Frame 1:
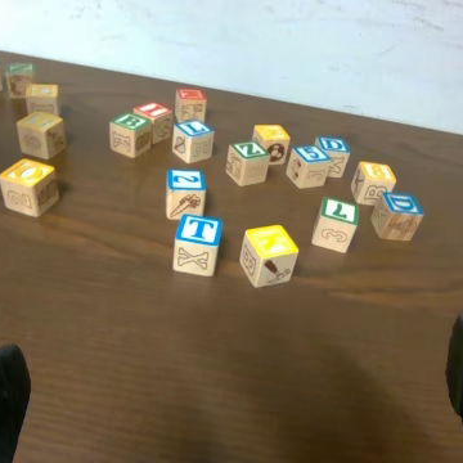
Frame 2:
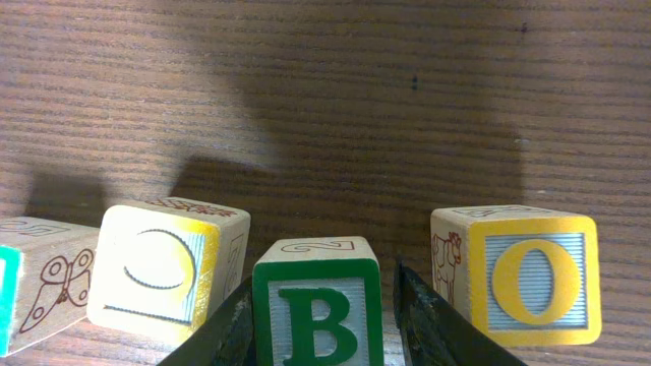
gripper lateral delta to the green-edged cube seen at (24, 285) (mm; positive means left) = +75
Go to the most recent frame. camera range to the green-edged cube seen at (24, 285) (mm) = 82
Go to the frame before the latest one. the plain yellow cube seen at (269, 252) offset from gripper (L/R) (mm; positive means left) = -23
